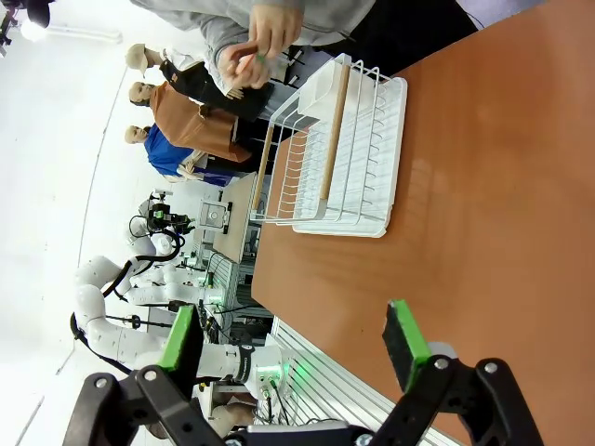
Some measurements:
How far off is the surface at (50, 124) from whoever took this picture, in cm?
445.1cm
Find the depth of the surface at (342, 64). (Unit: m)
0.550m
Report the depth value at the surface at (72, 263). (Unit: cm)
475.9cm
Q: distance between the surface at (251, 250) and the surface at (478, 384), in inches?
84.3in
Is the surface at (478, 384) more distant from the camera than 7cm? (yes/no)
yes
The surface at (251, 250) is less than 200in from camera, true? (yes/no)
yes
